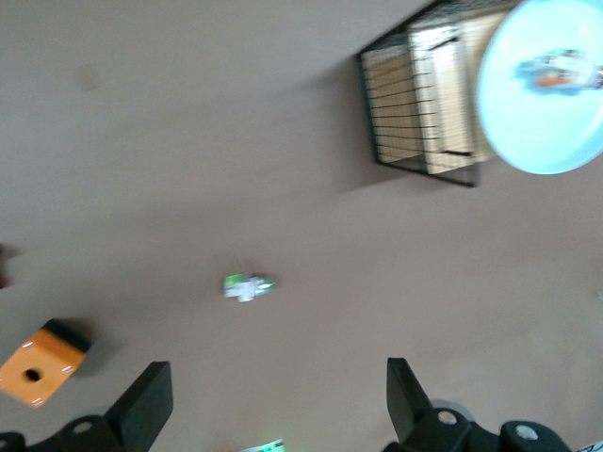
(1) Q: distance between the plate near column 528, row 132 and the point at column 465, row 411 in m? Round it.
Solution: 0.57 m.
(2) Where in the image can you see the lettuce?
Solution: I can't find the lettuce in this picture.
